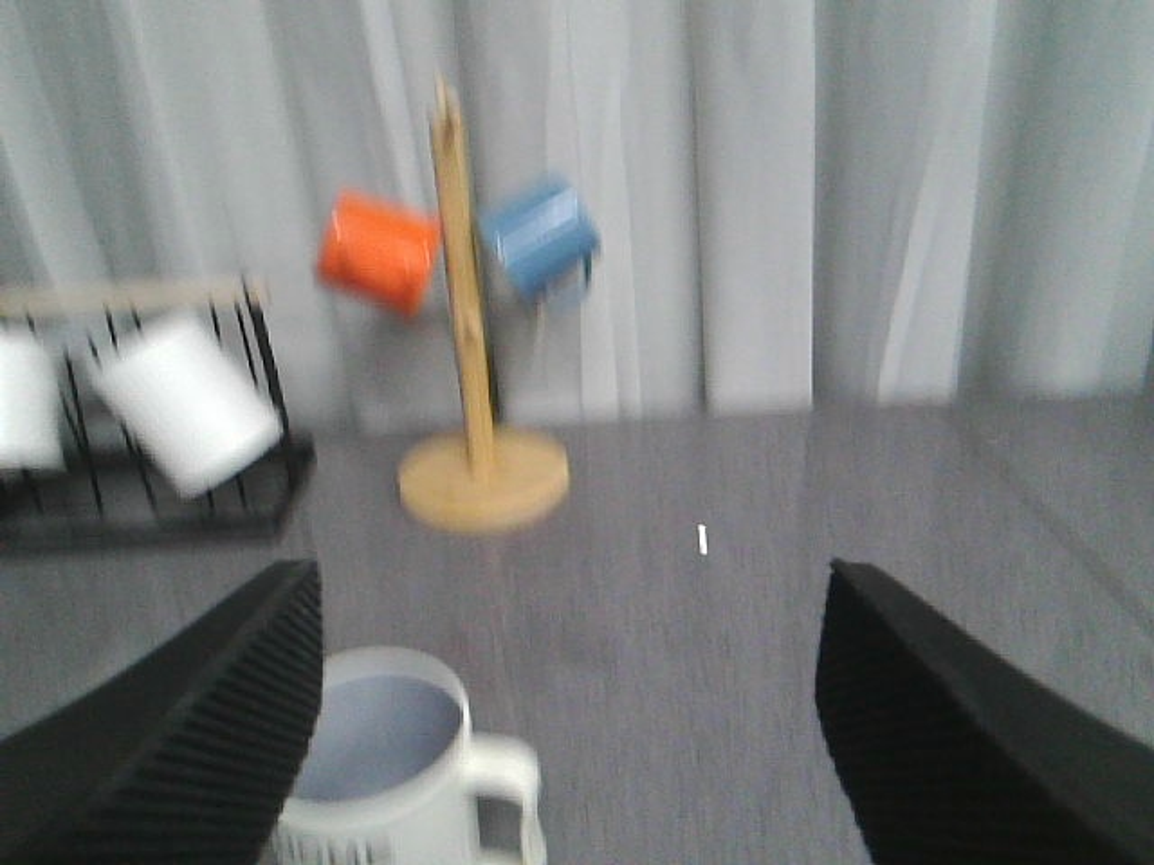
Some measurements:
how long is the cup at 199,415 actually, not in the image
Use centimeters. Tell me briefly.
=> The actual length of the cup at 199,415 is close to 11.0 centimeters.
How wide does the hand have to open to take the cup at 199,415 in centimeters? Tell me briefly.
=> The width across the cup at 199,415 works out to 7.6 centimeters.
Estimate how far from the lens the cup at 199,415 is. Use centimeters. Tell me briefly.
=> The camera is separated from the cup at 199,415 by 59.1 centimeters.
